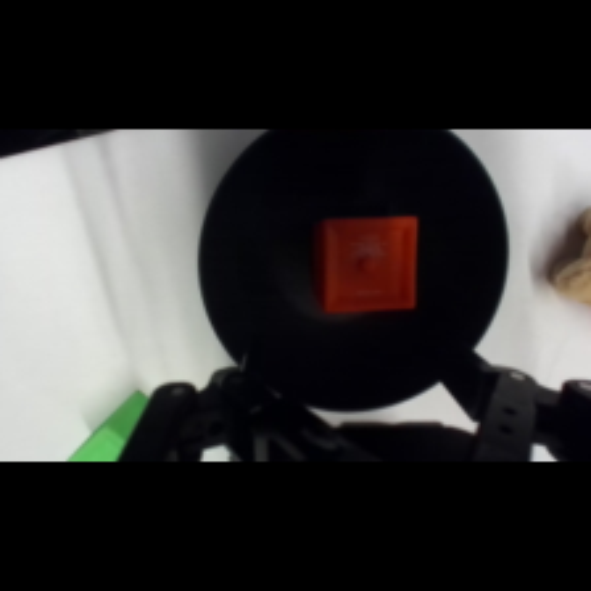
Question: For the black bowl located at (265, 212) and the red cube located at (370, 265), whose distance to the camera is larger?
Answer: black bowl

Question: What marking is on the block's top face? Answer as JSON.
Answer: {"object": "block", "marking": "small round bump in the middle, with a raised rim around the edge"}

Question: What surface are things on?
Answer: A white surface

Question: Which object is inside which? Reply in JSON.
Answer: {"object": "red block", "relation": "in", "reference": "black round dish"}

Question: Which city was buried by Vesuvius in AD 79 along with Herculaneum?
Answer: Pompeii was buried along with Herculaneum.

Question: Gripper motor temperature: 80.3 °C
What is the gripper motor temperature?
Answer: 80.3 °C

